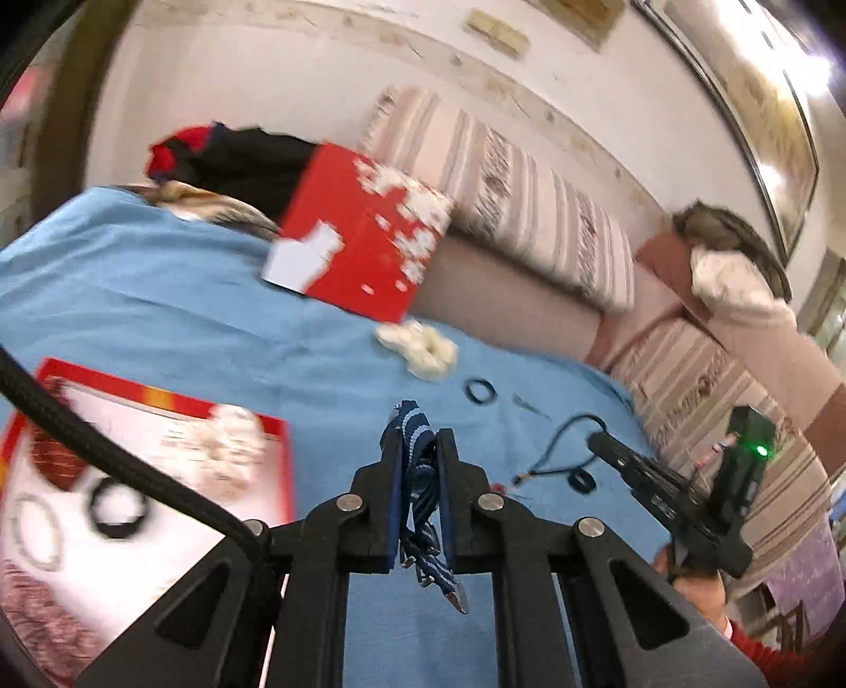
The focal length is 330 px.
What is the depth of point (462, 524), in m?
0.07
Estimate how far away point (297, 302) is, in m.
0.45
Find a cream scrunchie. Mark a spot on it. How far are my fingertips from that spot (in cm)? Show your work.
Where the fingertips would meet: pixel (420, 439), depth ≈ 13.1 cm
Cream scrunchie: pixel (430, 354), depth ≈ 46.9 cm
Ahead = object depth - fingertip depth = 46.9 - 13.1 = 33.8 cm
Right of the fingertips ≈ 1.4 cm
Down from the fingertips ≈ -3.4 cm
Distance = √(ahead² + right² + down²) = √(33.8² + 1.4² + (-3.4)²) = 34.0 cm
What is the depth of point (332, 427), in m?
0.32
